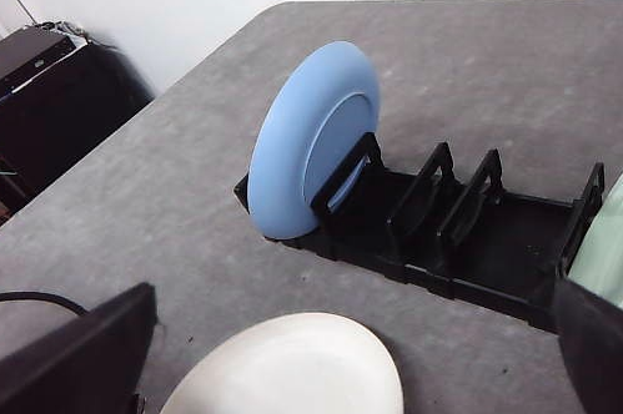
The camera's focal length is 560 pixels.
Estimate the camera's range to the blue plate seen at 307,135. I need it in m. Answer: It's 0.468m away.
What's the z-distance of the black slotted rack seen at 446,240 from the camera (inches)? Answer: Maybe 17.7in.
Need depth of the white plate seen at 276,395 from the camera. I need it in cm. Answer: Close to 46.7cm.
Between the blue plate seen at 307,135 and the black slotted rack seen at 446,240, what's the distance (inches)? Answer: That's roughly 5.6in.
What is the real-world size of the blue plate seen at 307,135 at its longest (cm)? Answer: It comes to about 18.5cm.
